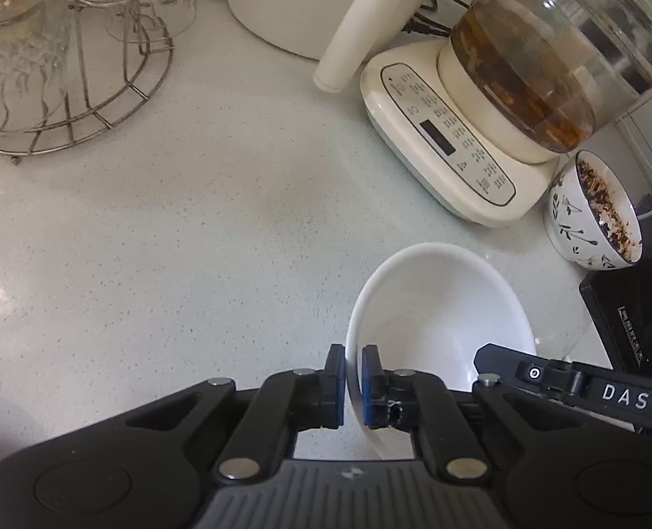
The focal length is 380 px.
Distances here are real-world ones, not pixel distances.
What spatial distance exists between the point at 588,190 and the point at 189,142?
38.9 centimetres

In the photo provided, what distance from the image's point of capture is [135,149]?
20.7 cm

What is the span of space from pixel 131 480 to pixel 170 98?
0.792ft

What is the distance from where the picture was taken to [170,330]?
0.596ft

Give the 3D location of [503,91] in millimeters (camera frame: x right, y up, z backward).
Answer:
(132, 132, -249)

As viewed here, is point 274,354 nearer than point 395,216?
Yes

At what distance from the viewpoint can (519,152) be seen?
11.08 inches

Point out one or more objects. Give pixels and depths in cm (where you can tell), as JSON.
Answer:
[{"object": "pale speckled countertop", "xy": [174, 229], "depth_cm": 20.1}, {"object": "patterned bowl", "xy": [596, 214]}, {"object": "plain white bowl", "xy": [436, 322], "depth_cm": 20.8}]

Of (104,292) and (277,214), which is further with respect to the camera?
(277,214)

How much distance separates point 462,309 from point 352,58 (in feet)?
0.572

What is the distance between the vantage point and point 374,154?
277mm

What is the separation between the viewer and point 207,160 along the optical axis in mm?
224

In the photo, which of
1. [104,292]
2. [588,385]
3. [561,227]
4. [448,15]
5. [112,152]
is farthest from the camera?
[448,15]

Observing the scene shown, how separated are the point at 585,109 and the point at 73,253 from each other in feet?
1.163

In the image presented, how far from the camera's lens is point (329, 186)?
0.251 meters

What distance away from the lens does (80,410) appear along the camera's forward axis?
149 millimetres

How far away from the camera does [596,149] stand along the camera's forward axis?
0.487 metres

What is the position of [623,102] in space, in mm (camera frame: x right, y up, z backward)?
(226, 127, -211)
